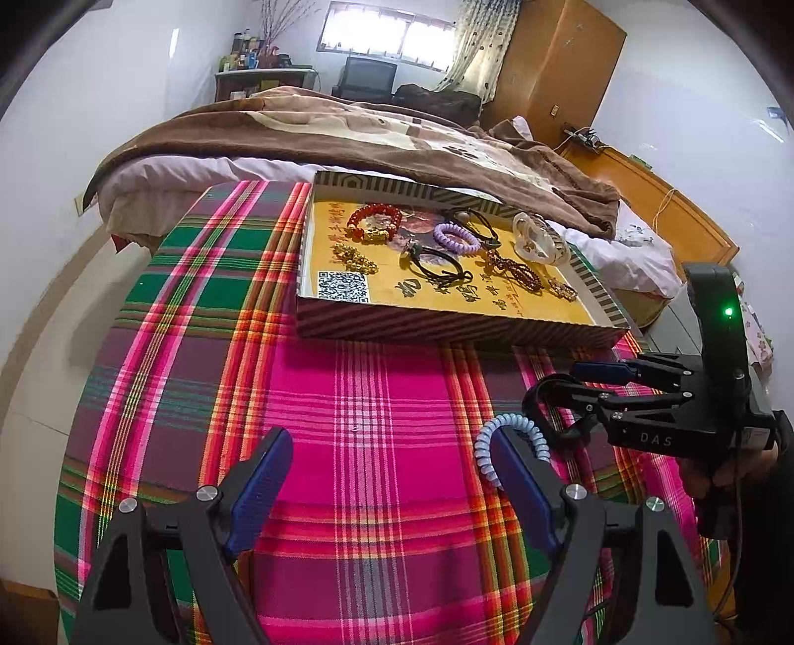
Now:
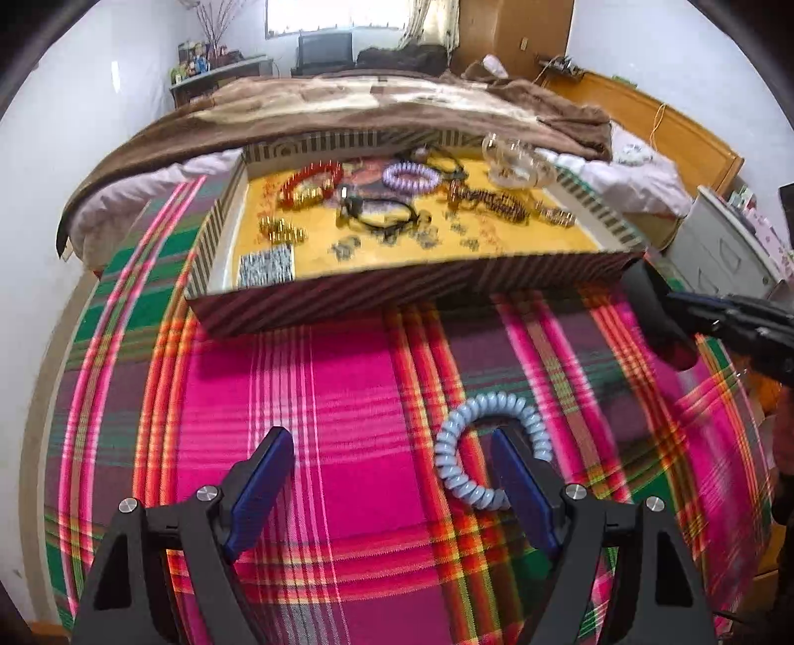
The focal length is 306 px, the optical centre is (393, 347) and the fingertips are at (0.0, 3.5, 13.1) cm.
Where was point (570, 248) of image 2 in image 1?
[573, 320]
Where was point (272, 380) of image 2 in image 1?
[355, 379]
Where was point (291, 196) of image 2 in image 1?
[360, 229]
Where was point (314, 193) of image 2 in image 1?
[382, 233]
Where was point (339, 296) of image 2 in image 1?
[409, 325]
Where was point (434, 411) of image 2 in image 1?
[473, 421]
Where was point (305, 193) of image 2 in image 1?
[375, 231]
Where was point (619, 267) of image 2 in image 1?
[606, 339]
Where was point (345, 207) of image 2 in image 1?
[408, 252]
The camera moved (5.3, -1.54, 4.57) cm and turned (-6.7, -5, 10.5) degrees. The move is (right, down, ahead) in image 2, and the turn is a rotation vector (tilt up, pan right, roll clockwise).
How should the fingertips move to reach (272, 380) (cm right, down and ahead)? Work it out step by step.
Same point in image 1: (355, 379)
Lens distortion: small
With the camera's turn undone = (355, 379) rotated by (6.7, 5, -10.5) degrees = (385, 347)
Parallax in x = 385 - 272 = 113 px
Pixels from centre = 385 - 393 = -8 px
Depth = (focal length · move right - pixels from centre · move ahead) / parallax = (306 · 5.3 - (-8) · 4.57) / 113 = (1621.8 - (-36.56)) / 113 = 1658.36 / 113 = 14.7 cm
Right of the camera ≈ -6.2 cm
Down from the camera ≈ 1.7 cm
From the fingertips = (right, down, depth) - fingertips = (-6.2, 1.7, 14.7) - (0.0, 3.5, 13.1) = (-6.2, -1.8, 1.6) cm
Between the fingers? no
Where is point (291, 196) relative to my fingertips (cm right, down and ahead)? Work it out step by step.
Same point in image 1: (360, 229)
Lens distortion: too large to triangulate
Depth ≈ 21.8 cm
Right of the camera ≈ -8.4 cm
Down from the camera ≈ -12.3 cm
From the fingertips = (right, down, depth) - fingertips = (-8.4, -12.3, 21.8) - (0.0, 3.5, 13.1) = (-8.4, -15.8, 8.7) cm
Between the fingers? no
